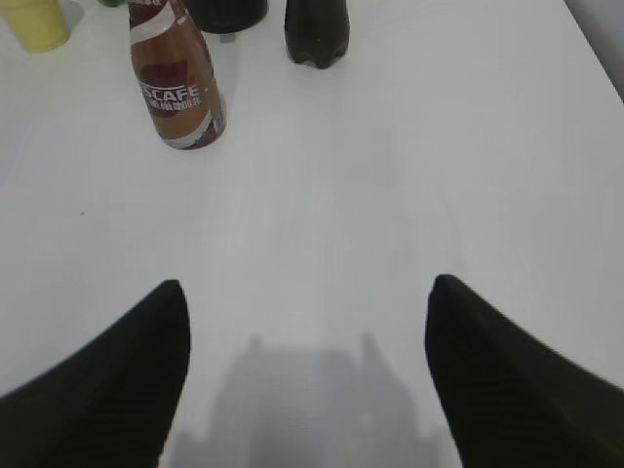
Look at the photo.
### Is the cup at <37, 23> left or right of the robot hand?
Left

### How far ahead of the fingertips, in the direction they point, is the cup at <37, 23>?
372 millimetres

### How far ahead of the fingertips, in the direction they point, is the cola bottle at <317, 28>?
316 millimetres

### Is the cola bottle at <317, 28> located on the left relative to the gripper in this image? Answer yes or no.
No

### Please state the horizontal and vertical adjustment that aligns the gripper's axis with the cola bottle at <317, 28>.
Right: 13 millimetres and up: 51 millimetres

